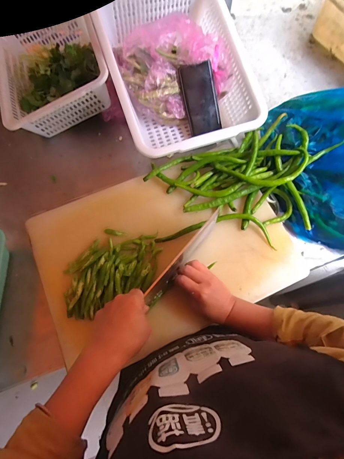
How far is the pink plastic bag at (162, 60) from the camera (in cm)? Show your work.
Opposite edges: (126, 88), (225, 46)
True size across the line of sight ≈ 24.1 cm
Apparent size = √((225 − 126)² + (88 − 46)²) = 108 px
Focal length ≈ 270 px
Distance = focal length × true size ÷ apparent size = 270 × 24.1 ÷ 108 = 60.2 cm
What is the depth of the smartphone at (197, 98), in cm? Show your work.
Opposite edges: (192, 64), (206, 133)
True size across the line of sight ≈ 16.2 cm
Apparent size = √((206 − 192)² + (133 − 64)²) = 70 px
Distance = focal length × true size ÷ apparent size = 270 × 16.2 ÷ 70 = 62.5 cm
